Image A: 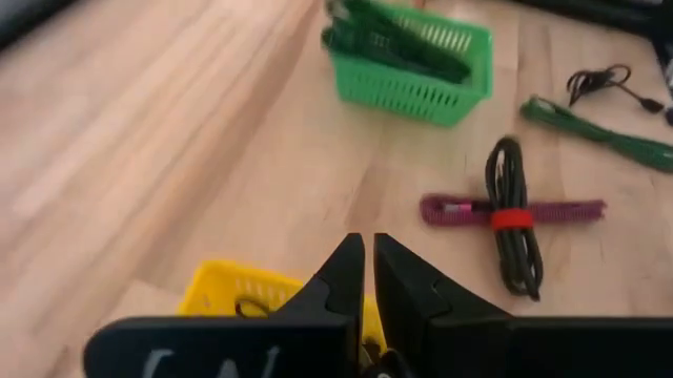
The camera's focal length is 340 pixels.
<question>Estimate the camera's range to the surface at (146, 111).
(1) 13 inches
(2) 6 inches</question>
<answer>(1) 13 inches</answer>
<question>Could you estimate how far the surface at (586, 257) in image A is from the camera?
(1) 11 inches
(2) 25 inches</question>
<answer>(1) 11 inches</answer>
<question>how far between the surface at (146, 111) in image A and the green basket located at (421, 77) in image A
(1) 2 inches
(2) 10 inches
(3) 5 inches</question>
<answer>(2) 10 inches</answer>
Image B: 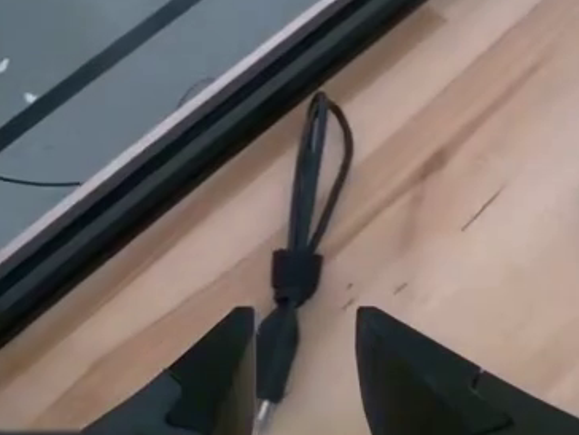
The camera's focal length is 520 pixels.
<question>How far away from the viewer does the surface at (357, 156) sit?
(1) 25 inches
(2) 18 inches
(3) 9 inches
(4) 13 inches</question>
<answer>(3) 9 inches</answer>
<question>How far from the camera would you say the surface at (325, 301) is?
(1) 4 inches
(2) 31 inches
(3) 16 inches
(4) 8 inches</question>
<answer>(4) 8 inches</answer>
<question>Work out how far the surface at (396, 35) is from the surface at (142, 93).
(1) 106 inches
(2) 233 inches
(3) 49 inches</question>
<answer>(3) 49 inches</answer>
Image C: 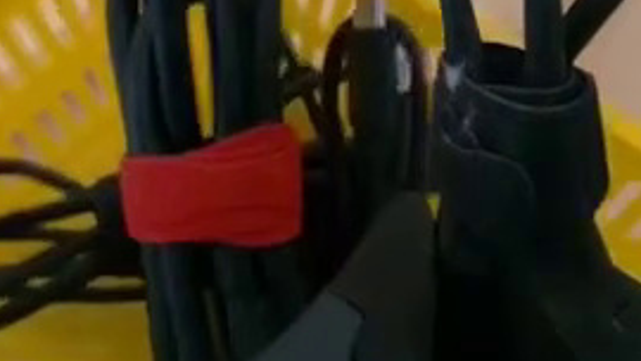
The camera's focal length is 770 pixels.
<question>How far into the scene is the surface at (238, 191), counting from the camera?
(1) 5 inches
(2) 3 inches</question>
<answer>(1) 5 inches</answer>
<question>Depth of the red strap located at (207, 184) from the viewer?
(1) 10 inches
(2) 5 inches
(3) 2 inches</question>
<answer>(2) 5 inches</answer>
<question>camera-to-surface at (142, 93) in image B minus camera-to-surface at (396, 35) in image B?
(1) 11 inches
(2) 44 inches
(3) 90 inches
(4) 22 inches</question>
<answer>(2) 44 inches</answer>
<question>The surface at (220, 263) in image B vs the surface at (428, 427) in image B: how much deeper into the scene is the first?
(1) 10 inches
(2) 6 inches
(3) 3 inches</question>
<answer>(2) 6 inches</answer>
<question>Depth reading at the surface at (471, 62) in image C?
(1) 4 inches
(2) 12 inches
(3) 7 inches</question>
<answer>(1) 4 inches</answer>
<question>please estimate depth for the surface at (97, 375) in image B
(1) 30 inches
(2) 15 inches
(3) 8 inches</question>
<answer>(3) 8 inches</answer>
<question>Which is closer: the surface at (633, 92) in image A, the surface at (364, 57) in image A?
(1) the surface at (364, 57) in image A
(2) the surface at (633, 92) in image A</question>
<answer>(1) the surface at (364, 57) in image A</answer>
